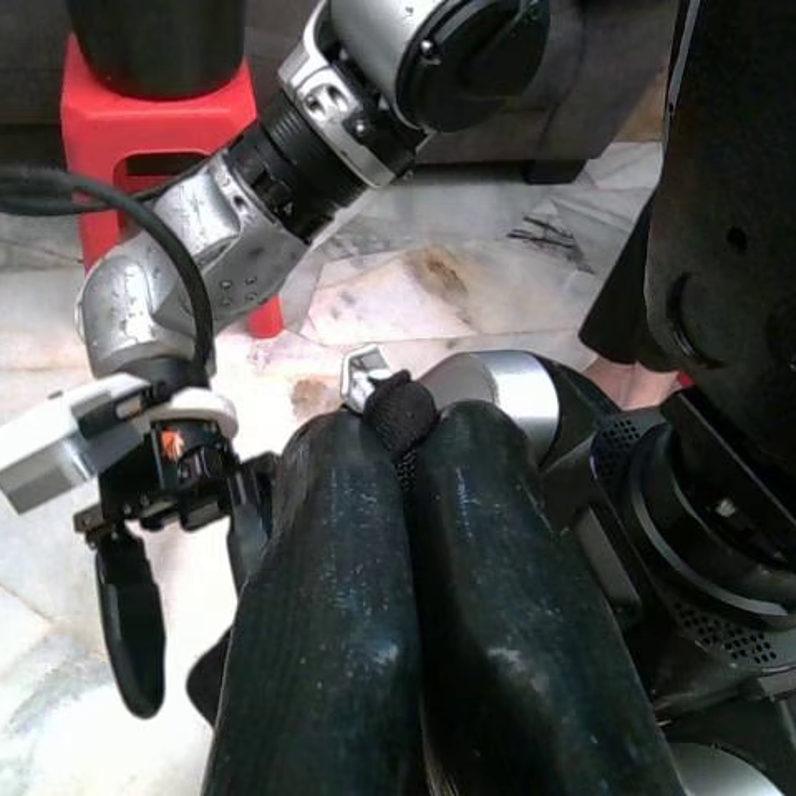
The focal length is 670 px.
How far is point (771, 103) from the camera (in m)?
0.125
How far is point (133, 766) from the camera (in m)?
0.818
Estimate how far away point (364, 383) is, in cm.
9.5
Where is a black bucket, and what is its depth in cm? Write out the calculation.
Position in the image: (146, 48)
Edge pixels: (83, 49), (242, 49)
Size in the image = 242 - 83 = 159 px
Real size ≈ 20.8 cm
Depth = focal length × real size / size in the image = 670 × 20.8 / 159 = 87.6 cm
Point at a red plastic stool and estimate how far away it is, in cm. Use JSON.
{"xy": [110, 128], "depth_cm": 91.3}
